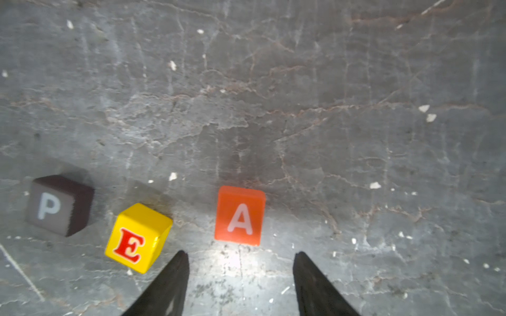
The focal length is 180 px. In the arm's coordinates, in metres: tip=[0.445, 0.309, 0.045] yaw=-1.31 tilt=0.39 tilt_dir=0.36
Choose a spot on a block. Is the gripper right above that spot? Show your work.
Block: pixel (241, 215)
Spot straight below the gripper: (245, 247)
Error right in the picture: about -0.003 m
Error up in the picture: about 0.018 m
Picture right, in the arm's axes = (cos(yaw), sin(yaw)) = (cos(-1.31), sin(-1.31)) = (0.258, -0.966)
Picture up, in the arm's axes = (-sin(yaw), cos(yaw)) = (0.966, 0.258)
Move = error right * picture right + error up * picture up = -0.003 * (0.258, -0.966) + 0.018 * (0.966, 0.258) = (0.017, 0.008) m
Target = tip + move = (0.445, 0.309) + (0.017, 0.008) = (0.462, 0.317) m
Length of the move = sqrt(0.017^2 + 0.008^2) = 0.019 m
Lined up (within 0.02 m)? 0.019 < 0.02, so yes
